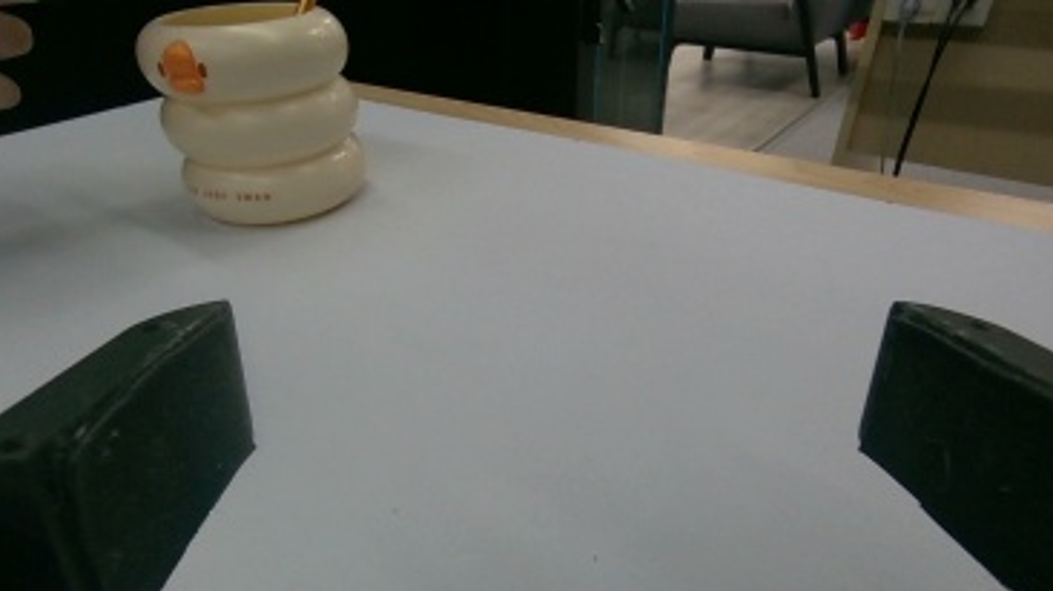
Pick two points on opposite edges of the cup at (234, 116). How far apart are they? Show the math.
Real size ≈ 9.7 cm
Edge pixels: (164, 129), (353, 95)
Size in the image = √((353 - 164)² + (129 - 95)²) = 192 px
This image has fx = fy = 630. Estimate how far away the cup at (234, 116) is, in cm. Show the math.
Distance = focal length × real size / size in the image = 630 × 9.7 / 192 = 31.8 cm
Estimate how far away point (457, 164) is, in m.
0.408
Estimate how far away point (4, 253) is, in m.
0.326
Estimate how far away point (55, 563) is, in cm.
5.6
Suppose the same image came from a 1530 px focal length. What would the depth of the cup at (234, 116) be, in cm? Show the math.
Distance = focal length × real size / size in the image = 1530 × 9.7 / 192 = 77.3 cm
